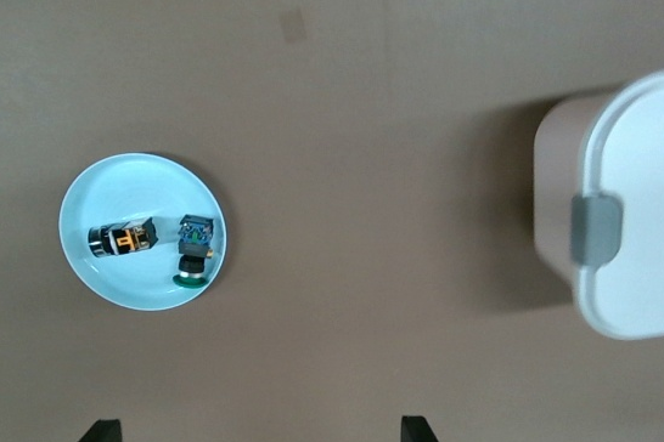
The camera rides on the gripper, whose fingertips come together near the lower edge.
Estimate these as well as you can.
Is the blue plate @ (127, 187) on the left or right of the gripper as seen in the photo?
(1) left
(2) right
1

Determine the axial distance between the fingertips and the blue plate @ (127, 187).
(1) 37 cm
(2) 176 cm
(3) 81 cm
(4) 384 cm
1

